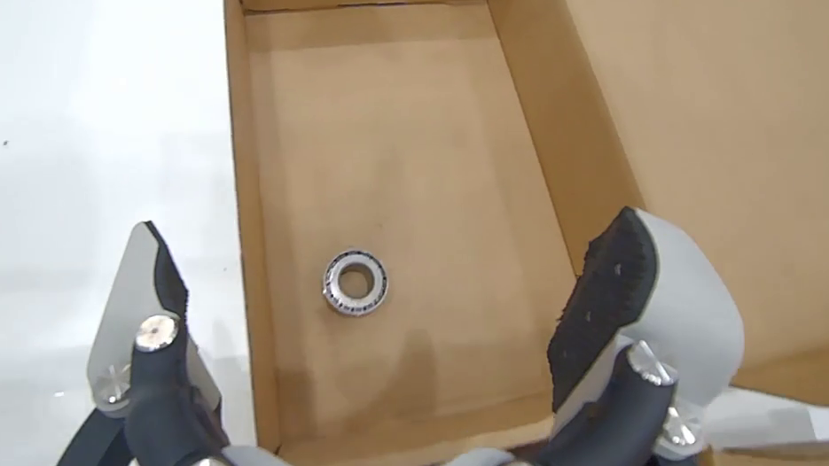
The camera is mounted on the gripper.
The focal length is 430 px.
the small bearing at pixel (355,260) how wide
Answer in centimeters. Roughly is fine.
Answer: 4 cm
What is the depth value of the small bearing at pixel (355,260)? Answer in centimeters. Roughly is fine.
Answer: 25 cm
